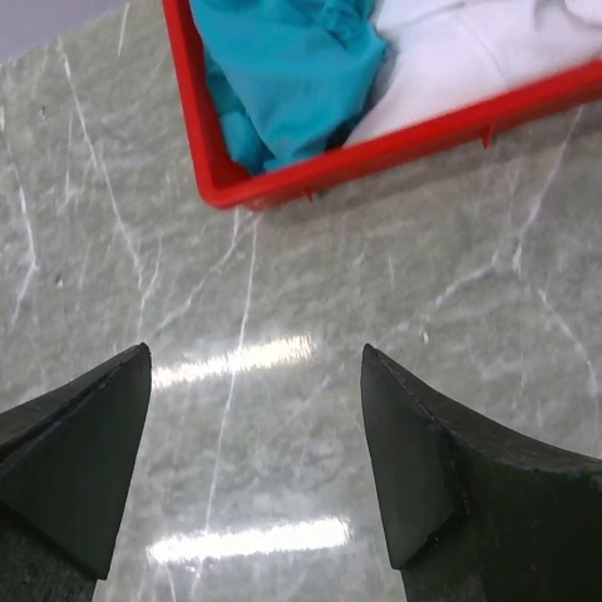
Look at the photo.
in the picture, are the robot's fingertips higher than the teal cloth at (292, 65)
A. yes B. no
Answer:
B
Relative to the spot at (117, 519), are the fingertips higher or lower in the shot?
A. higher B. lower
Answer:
A
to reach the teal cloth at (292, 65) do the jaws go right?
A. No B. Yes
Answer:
B
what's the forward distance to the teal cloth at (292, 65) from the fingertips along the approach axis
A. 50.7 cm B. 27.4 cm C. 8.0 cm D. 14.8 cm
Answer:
B
